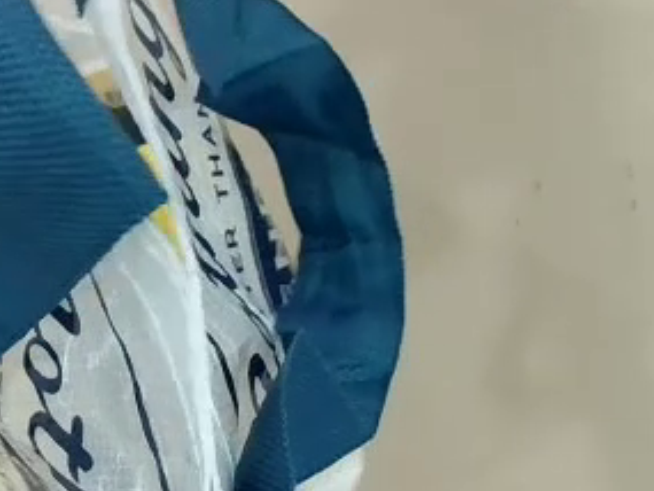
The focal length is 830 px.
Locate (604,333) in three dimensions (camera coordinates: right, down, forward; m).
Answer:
(0.187, 0.055, 0.535)

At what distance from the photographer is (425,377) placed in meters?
0.471

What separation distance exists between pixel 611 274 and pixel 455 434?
156 millimetres

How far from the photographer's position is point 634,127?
0.546 metres

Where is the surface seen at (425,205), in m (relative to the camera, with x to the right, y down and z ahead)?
(0.056, -0.023, 0.468)

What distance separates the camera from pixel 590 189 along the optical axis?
1.726ft

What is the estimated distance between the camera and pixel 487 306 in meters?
0.489

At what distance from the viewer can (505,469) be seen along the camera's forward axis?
1.642 ft

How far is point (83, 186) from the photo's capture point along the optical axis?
11.5cm

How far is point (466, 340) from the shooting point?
48.3cm

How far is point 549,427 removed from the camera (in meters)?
0.515

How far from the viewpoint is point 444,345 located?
47.6 centimetres

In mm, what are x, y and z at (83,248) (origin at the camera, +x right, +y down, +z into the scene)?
(-36, 0, 121)
